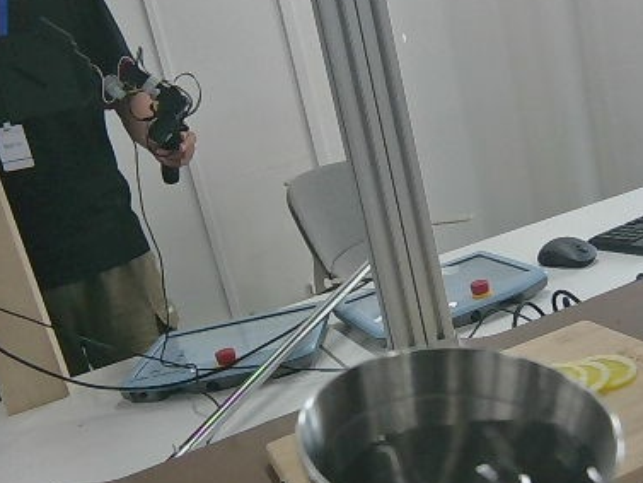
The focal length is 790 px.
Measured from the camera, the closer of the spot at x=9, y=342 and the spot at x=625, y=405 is the spot at x=625, y=405.
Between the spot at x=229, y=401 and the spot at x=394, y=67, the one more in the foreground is the spot at x=394, y=67.
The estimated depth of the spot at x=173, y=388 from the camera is 113.7 cm.
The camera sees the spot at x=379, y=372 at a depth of 21.3 cm.
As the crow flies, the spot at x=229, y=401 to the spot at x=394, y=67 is 48.4 cm.
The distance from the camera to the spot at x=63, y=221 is 162.6 cm.
